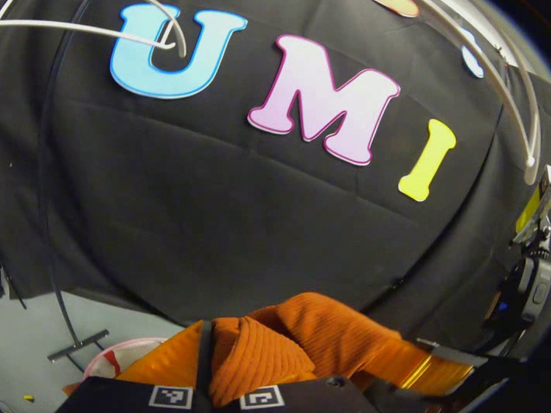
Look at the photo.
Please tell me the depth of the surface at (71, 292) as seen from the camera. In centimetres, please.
78.7 cm
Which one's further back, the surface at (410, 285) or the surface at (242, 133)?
The surface at (410, 285)
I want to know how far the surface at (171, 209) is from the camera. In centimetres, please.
62.8 cm
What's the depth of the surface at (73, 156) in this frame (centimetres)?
50.3 cm
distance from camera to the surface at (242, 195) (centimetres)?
63.7 cm
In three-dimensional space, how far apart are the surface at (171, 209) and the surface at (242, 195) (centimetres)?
19.9 cm
